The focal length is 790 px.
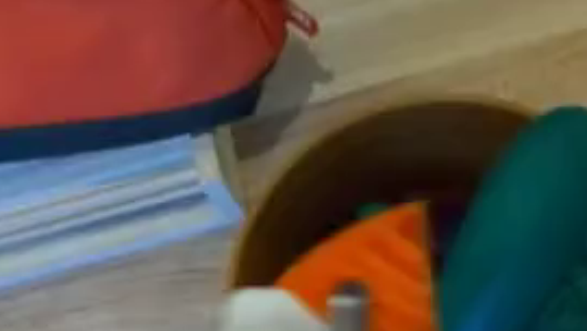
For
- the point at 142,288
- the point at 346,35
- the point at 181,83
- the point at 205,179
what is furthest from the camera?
the point at 346,35

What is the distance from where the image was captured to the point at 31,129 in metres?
0.306

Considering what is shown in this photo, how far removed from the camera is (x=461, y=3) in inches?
15.80

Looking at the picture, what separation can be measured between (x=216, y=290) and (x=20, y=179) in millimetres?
97

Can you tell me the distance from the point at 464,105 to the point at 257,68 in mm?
82

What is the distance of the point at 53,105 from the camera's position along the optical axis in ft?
0.985

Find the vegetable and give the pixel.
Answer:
[531,273]

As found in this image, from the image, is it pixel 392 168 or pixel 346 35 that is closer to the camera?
pixel 392 168

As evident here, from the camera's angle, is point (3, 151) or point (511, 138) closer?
point (511, 138)

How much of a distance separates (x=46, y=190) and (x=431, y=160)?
0.165 meters

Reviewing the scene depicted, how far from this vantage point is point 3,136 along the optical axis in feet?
1.008

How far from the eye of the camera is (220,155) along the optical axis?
1.110 feet

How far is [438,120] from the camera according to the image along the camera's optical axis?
279 mm

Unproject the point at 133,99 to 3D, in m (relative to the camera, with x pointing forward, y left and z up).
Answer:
(0.302, 0.060, 0.025)

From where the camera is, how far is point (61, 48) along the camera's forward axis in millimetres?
287

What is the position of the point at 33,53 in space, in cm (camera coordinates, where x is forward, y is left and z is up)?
(28.7, 9.1, 3.9)

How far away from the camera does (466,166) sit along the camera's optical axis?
0.969 ft
